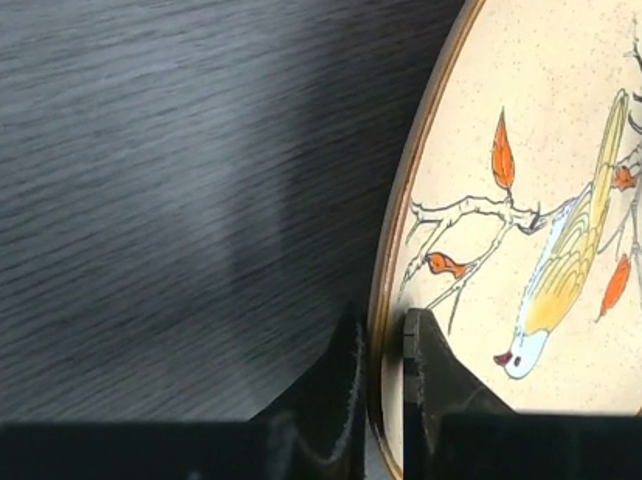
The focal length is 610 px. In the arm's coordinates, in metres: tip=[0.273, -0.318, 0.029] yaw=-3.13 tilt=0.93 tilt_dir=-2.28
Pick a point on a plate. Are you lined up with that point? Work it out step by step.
Plate: pixel (574, 164)
Spot straight below the gripper: (346, 301)
Offset right in the image ≈ 0.080 m
Offset up in the image ≈ 0.033 m
Image right, in the arm's axes = (cos(yaw), sin(yaw)) = (cos(-3.13), sin(-3.13)) = (-1.000, -0.012)
Image up, in the arm's axes = (-sin(yaw), cos(yaw)) = (0.012, -1.000)
Move = offset right × image right + offset up × image up = 0.080 × (-1.000, -0.012) + 0.033 × (0.012, -1.000) = (-0.080, -0.034) m
New position = tip + move = (0.273, -0.318) + (-0.080, -0.034) = (0.193, -0.352) m
Distance to move = √((-0.080)² + (-0.034)²) = 0.087 m
Lined up (within 0.02 m)? 0.087 ≥ 0.02, so no
